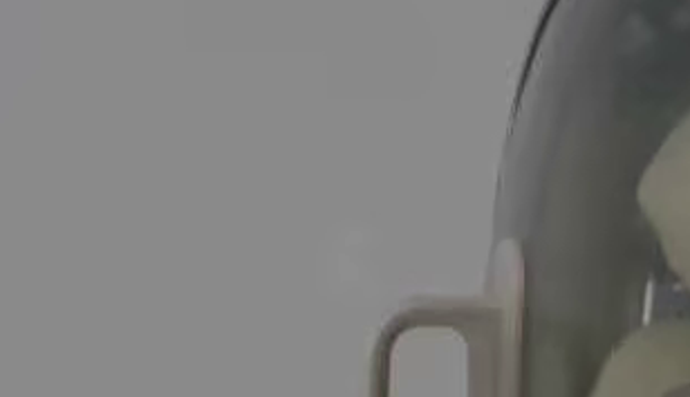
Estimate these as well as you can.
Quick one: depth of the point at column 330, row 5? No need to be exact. 579 millimeters.
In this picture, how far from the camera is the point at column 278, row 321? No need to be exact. 540 millimeters.
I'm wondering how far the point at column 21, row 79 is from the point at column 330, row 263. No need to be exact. 270 millimeters.
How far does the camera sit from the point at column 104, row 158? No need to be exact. 552 millimeters.
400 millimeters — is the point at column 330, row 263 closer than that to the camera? No.
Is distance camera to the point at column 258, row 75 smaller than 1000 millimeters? Yes.
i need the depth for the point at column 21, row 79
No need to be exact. 555 millimeters.
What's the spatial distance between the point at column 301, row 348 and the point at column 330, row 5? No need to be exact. 262 millimeters.
